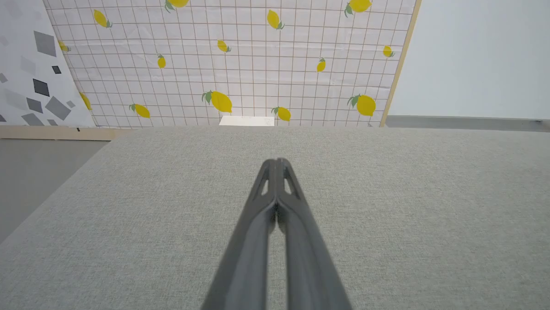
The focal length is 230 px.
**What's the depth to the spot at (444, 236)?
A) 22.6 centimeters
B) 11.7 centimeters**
A

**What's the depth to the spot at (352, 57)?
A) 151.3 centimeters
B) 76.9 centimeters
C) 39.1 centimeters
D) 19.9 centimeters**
B

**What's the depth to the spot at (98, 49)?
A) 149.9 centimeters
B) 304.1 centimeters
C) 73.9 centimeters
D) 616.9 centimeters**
C

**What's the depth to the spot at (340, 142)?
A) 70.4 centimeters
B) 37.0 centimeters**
B

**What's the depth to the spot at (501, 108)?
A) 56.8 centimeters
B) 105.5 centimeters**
B

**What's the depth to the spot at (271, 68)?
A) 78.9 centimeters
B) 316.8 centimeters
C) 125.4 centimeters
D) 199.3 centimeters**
A

